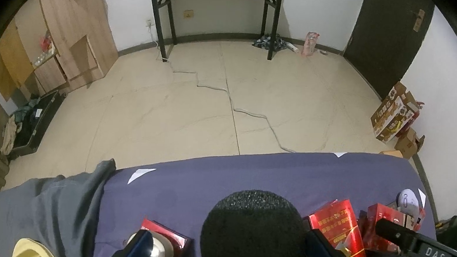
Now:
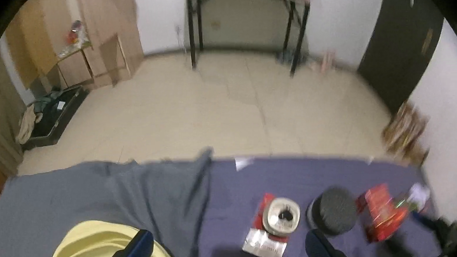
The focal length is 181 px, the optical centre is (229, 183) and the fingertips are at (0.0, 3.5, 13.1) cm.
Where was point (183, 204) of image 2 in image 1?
[73, 226]
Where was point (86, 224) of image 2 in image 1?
[20, 241]
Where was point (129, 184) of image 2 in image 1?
[46, 202]
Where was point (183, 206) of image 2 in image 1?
[72, 228]
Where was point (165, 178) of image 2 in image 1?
[66, 197]
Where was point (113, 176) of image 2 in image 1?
[39, 195]
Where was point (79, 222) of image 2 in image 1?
[18, 240]
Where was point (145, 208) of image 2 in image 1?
[52, 227]
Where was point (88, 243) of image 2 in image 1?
out of view
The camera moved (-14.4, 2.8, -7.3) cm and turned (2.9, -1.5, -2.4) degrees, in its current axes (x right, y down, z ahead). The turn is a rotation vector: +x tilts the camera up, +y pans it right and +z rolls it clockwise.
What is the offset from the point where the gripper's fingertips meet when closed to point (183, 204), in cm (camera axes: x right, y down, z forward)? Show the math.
In image 1: (73, 226)
Lens distortion: too large to triangulate
Depth by eye ≈ 24.8 cm
Right of the camera ≈ -6.5 cm
Down from the camera ≈ 2.9 cm
Offset = (right, down, depth) − fingertips = (-6.5, 2.9, 24.8) − (0.0, 3.5, 13.1) = (-6.5, -0.6, 11.7) cm
Between the fingers? no
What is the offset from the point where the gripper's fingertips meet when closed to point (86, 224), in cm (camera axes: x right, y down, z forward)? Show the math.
In image 1: (20, 241)
Lens distortion: too large to triangulate
Depth by eye ≈ 21.3 cm
Right of the camera ≈ -22.4 cm
Down from the camera ≈ 6.3 cm
Offset = (right, down, depth) − fingertips = (-22.4, 6.3, 21.3) − (0.0, 3.5, 13.1) = (-22.4, 2.8, 8.2) cm
Between the fingers? no
